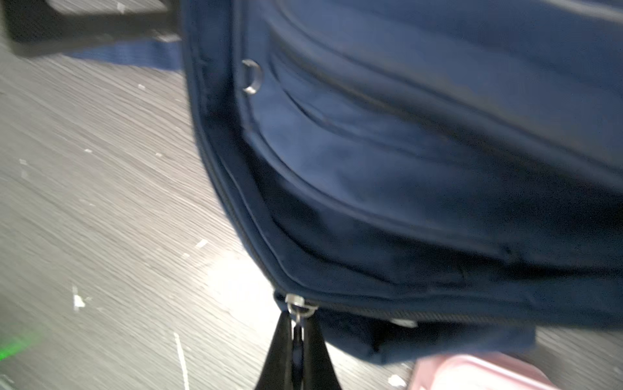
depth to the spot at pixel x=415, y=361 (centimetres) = 16.2
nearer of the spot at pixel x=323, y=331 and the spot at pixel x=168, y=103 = spot at pixel x=323, y=331
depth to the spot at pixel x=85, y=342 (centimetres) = 19.5
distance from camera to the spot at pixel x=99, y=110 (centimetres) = 19.4
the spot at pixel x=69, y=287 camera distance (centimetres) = 19.7
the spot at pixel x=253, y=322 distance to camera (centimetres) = 17.8
